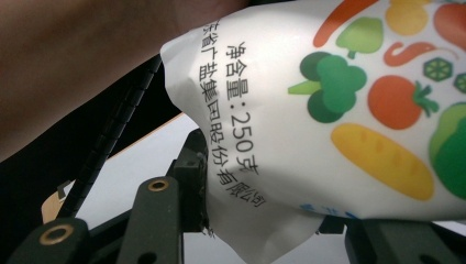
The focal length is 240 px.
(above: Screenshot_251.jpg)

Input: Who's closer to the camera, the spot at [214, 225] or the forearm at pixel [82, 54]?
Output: The spot at [214, 225]
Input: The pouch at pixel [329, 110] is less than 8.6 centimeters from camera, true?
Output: Yes
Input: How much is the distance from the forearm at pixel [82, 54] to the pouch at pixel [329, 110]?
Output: Around 11.2 centimeters
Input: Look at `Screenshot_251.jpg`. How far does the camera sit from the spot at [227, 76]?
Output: Around 6.7 centimeters
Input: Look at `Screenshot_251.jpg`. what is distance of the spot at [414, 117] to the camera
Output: Around 5.4 centimeters
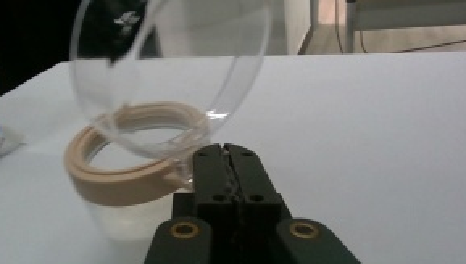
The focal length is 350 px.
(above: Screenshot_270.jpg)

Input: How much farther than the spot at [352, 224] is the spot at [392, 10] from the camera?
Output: Around 137.8 centimeters
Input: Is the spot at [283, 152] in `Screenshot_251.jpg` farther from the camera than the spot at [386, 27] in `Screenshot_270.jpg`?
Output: No
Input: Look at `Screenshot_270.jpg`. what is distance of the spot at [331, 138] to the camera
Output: Around 32.2 centimeters
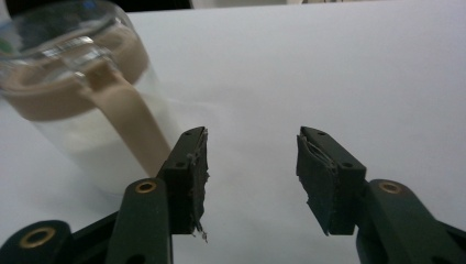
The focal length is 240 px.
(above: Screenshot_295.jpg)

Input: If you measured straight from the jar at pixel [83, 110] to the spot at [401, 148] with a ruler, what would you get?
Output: Around 19.5 centimeters
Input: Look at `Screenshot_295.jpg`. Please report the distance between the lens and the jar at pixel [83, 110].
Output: Around 11.8 centimeters
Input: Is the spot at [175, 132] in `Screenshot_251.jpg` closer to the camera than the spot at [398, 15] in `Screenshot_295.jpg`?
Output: No
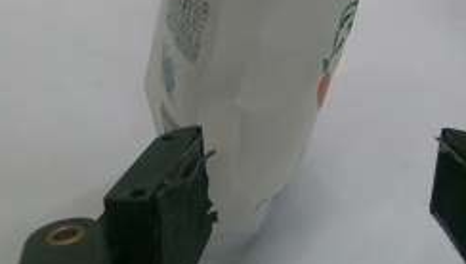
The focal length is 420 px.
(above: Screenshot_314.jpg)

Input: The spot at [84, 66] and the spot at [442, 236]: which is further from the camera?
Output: The spot at [84, 66]
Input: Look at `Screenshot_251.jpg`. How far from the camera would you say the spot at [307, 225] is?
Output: Around 7.5 centimeters
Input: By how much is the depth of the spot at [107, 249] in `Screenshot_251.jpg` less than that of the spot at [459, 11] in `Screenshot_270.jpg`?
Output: 149.2 centimeters
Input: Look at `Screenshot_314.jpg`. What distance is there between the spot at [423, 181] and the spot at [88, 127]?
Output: Around 14.3 centimeters
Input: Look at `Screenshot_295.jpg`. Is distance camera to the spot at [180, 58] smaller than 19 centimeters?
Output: No
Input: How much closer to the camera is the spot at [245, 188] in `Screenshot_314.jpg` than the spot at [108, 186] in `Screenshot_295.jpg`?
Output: 5.6 centimeters
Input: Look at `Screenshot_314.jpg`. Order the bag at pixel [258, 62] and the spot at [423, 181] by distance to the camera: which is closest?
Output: The bag at pixel [258, 62]
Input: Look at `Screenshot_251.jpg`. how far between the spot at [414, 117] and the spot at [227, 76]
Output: Around 4.6 centimeters
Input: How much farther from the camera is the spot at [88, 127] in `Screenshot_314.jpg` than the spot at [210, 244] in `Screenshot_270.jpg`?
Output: 10.4 centimeters
